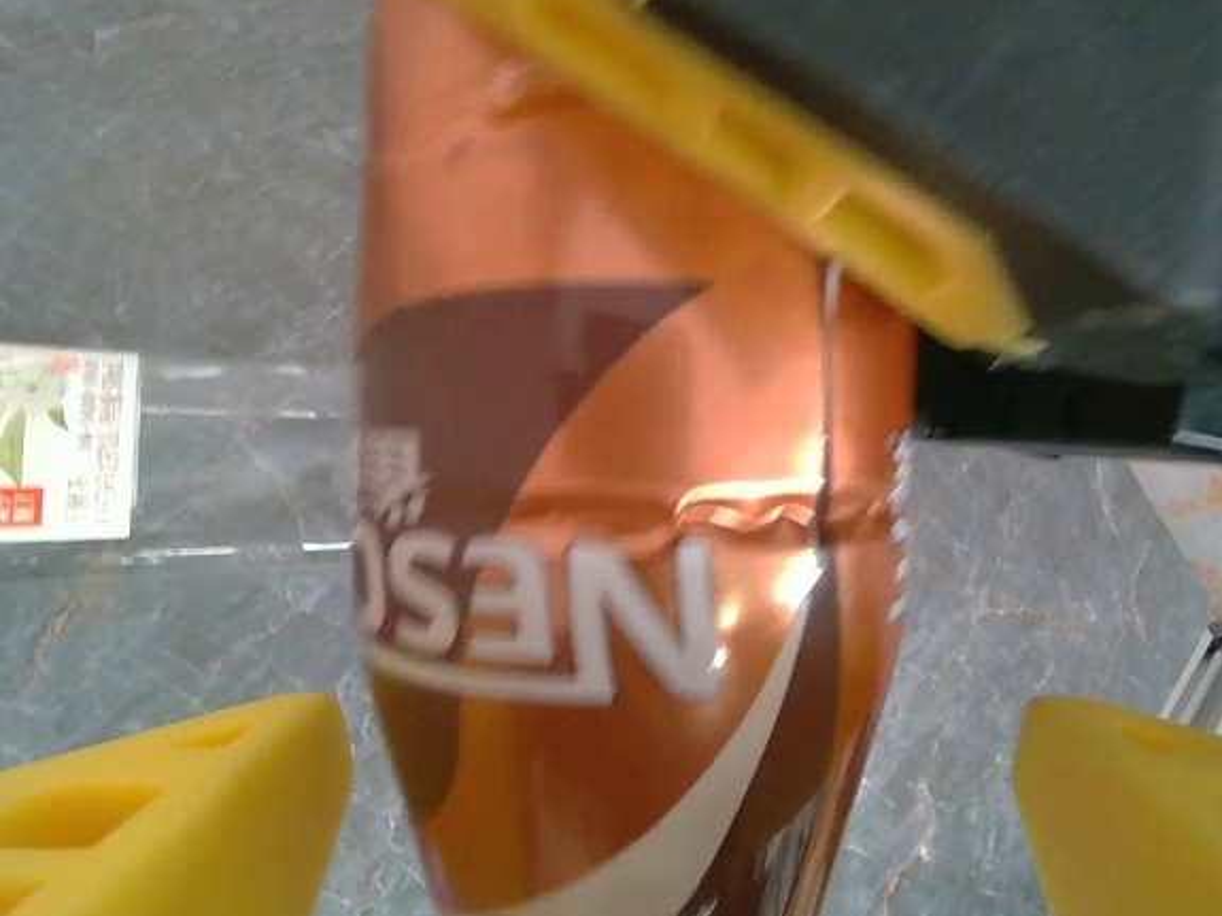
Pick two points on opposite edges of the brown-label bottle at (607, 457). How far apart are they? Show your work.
Physical span ≈ 4.6 cm
Edge pixels: (363, 450), (894, 467)
Span in the image = √((894 - 363)² + (467 - 450)²) = 531 px
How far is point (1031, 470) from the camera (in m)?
0.529
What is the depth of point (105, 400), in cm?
23.4
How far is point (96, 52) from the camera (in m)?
0.316
